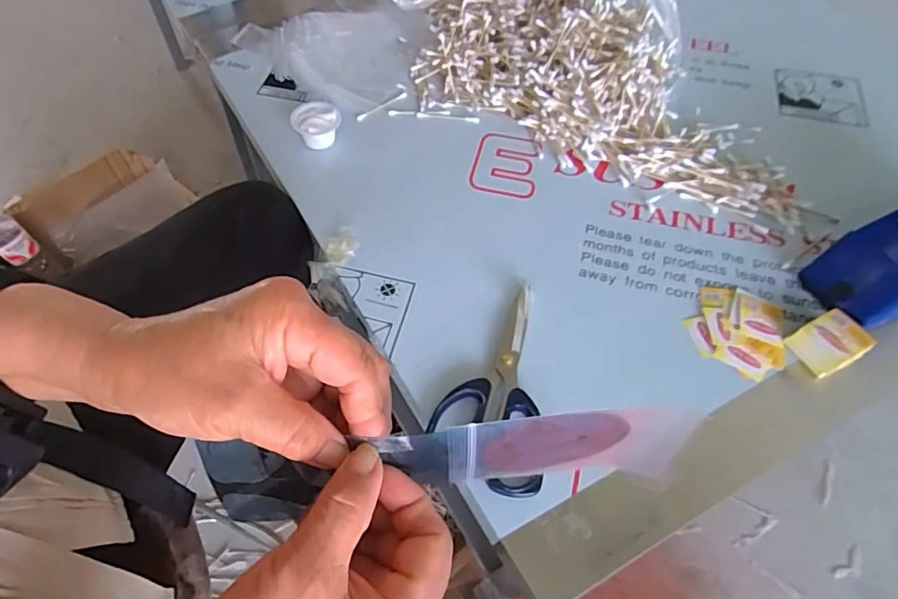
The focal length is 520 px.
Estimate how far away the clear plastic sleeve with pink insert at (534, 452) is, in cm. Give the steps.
Opposite edges: (369, 443), (695, 429)
Physical span ≈ 14.9 cm
Span in pixels = √((695 − 369)² + (443 − 429)²) = 326 px
Distance from the camera = focal length × physical span / span in pixels = 520 × 14.9 / 326 = 23.8 cm
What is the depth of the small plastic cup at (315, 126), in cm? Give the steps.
Opposite edges: (290, 123), (341, 123)
Physical span ≈ 5.8 cm
Span in pixels = 341 − 290 = 51 px
Distance from the camera = focal length × physical span / span in pixels = 520 × 5.8 / 51 = 59.1 cm
